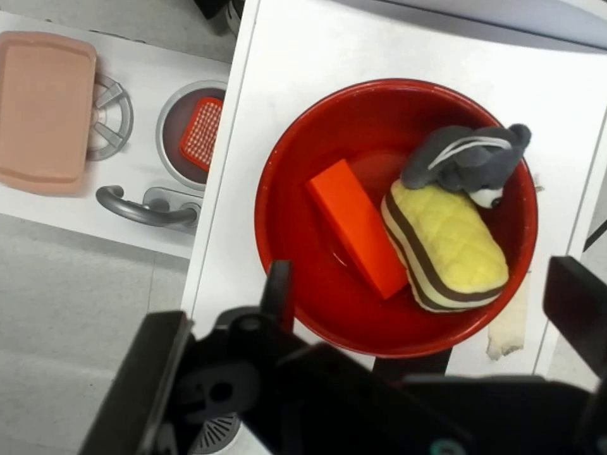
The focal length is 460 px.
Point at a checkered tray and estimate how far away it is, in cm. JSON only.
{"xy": [203, 133], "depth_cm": 73.0}
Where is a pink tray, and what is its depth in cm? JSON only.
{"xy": [42, 113], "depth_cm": 68.2}
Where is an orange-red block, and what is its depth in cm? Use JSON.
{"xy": [356, 228], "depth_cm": 29.9}
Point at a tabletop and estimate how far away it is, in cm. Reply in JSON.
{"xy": [146, 88], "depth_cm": 70.2}
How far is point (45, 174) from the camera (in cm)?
68.9
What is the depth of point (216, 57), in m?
1.131
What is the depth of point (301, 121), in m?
0.265
